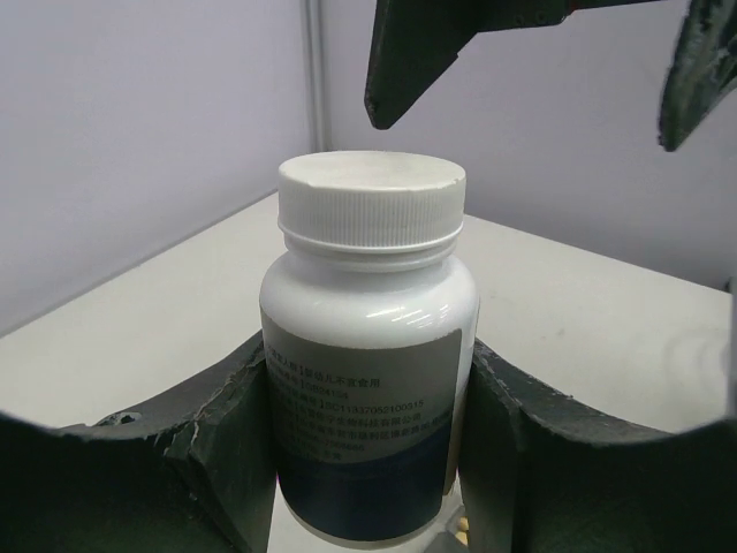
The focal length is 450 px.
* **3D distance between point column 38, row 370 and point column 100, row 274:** 17.2 centimetres
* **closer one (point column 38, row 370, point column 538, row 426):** point column 538, row 426
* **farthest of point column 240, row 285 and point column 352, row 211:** point column 240, row 285
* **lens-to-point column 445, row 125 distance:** 75.6 centimetres
